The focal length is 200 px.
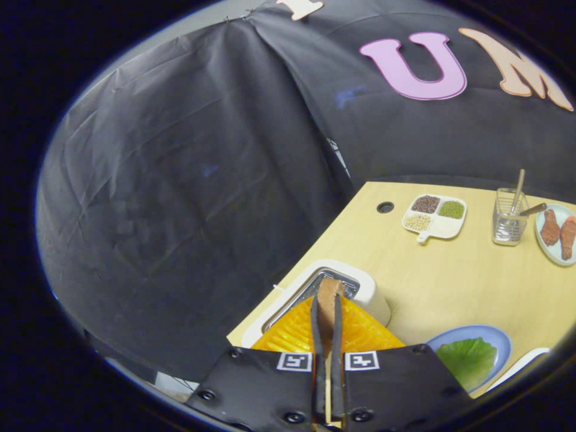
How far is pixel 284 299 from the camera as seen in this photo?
26.4 centimetres

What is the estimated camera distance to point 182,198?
0.63m

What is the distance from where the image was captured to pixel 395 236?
17.32 inches

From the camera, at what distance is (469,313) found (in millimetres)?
186

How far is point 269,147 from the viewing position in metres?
0.75

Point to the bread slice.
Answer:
(329, 296)

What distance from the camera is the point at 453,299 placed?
8.95 inches

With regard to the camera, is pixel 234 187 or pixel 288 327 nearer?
pixel 288 327

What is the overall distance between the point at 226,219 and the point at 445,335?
0.74 meters

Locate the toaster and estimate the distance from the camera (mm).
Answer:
(368, 294), 203 mm

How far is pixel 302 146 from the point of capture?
76.5 cm

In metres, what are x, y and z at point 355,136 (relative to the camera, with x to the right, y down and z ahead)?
(0.246, -0.361, 0.677)

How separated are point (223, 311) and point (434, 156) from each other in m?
1.08

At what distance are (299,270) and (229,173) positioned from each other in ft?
1.51

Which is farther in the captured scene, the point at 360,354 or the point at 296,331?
the point at 296,331

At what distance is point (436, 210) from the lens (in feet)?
1.30

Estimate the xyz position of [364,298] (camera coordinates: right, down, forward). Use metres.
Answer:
(0.087, 0.113, 0.201)

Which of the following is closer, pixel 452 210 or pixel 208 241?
pixel 452 210

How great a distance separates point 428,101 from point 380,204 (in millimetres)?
433
